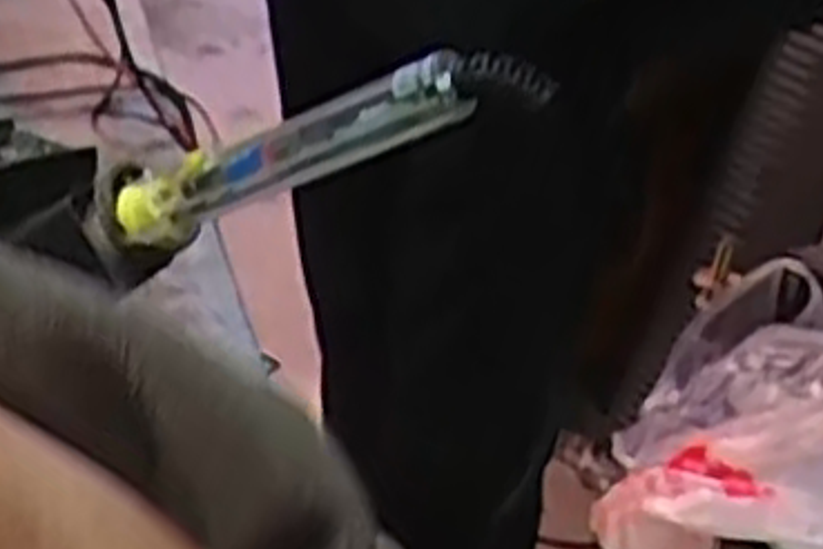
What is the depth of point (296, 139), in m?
0.467
